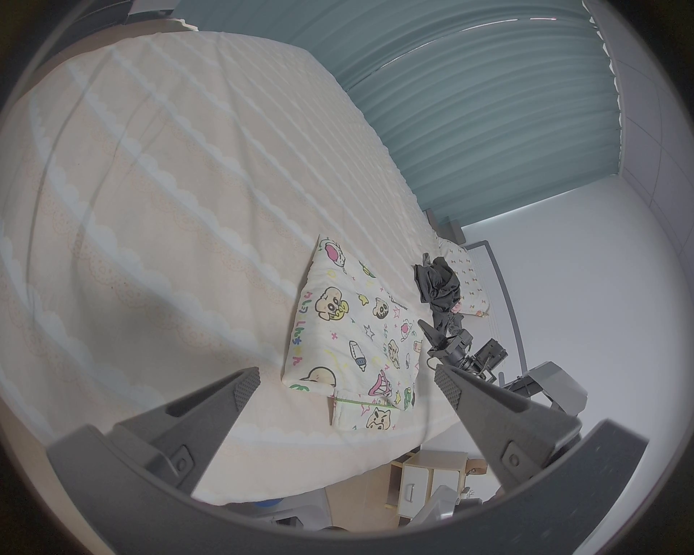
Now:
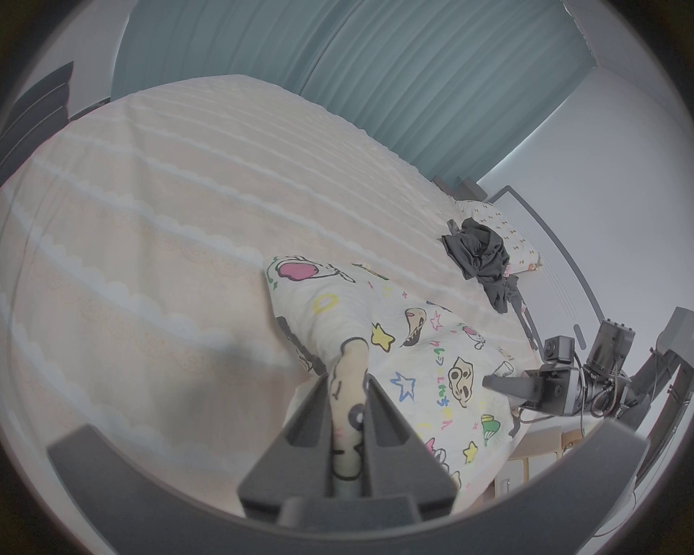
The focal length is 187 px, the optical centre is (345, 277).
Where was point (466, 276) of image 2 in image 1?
[422, 300]
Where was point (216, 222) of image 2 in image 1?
[292, 210]
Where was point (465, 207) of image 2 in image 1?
[443, 245]
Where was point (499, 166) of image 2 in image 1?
[486, 222]
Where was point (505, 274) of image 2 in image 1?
[453, 310]
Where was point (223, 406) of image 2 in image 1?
[287, 325]
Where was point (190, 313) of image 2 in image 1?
[276, 267]
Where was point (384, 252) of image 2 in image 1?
[375, 264]
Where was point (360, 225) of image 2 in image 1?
[366, 240]
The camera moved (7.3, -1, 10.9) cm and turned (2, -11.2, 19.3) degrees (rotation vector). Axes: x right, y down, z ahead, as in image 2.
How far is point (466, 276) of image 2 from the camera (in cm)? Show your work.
Match in image 1: (422, 300)
Lens distortion: too large to triangulate
Depth ≈ 44.6 cm
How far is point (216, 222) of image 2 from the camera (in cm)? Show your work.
Match in image 1: (292, 210)
Lens distortion: too large to triangulate
Depth ≈ 15.5 cm
